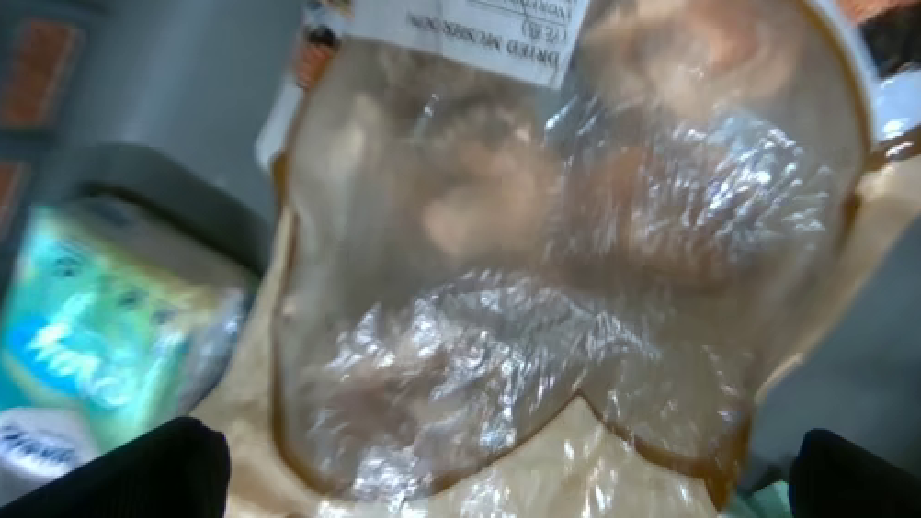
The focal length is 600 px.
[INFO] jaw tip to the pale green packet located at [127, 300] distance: 0.104 meters
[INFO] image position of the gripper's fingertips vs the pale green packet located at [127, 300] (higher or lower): lower
